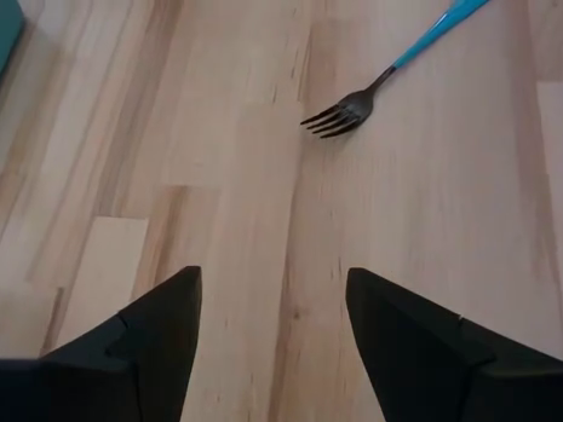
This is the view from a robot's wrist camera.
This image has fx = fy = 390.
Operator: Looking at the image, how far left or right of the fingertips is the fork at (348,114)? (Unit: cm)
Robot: Right 5.6 cm
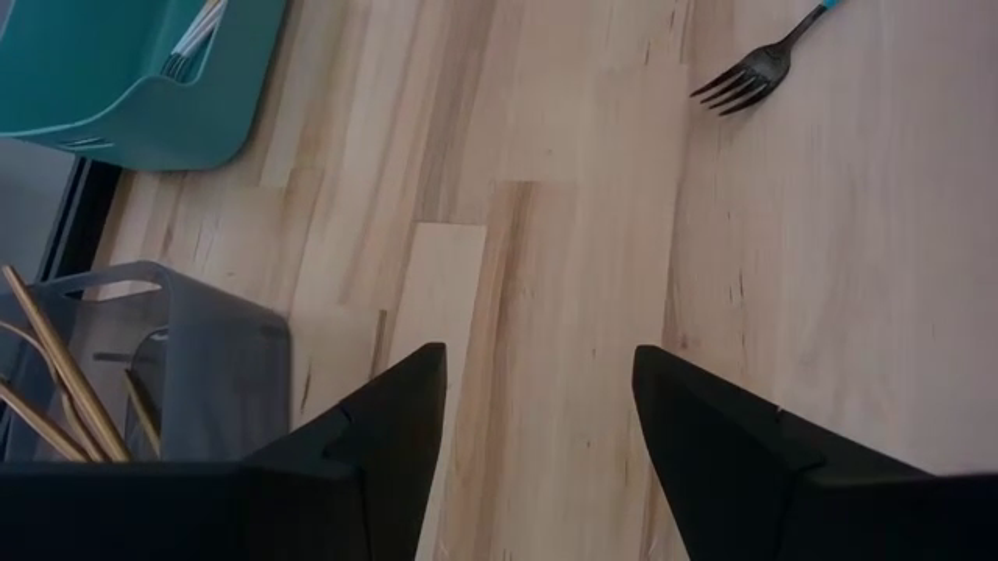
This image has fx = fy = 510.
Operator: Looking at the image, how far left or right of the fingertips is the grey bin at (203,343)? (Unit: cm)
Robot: Left 14.6 cm
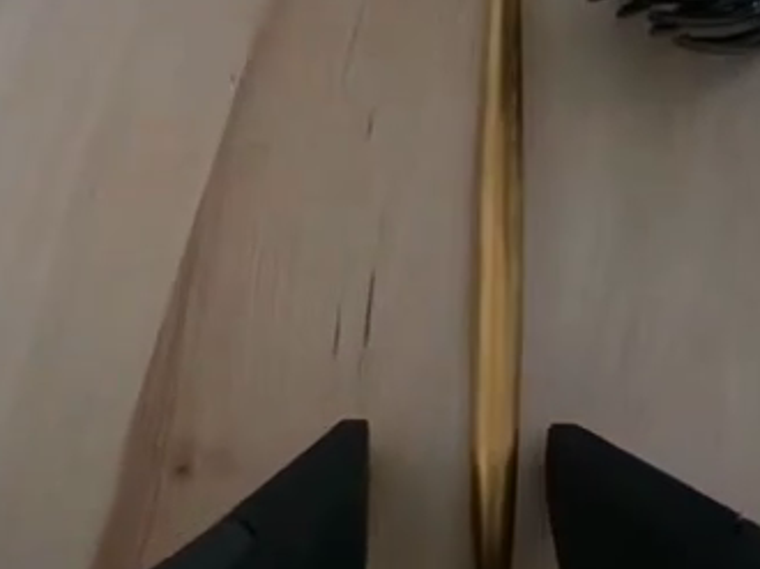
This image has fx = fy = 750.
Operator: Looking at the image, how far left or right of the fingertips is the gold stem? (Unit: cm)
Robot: Right 0.6 cm
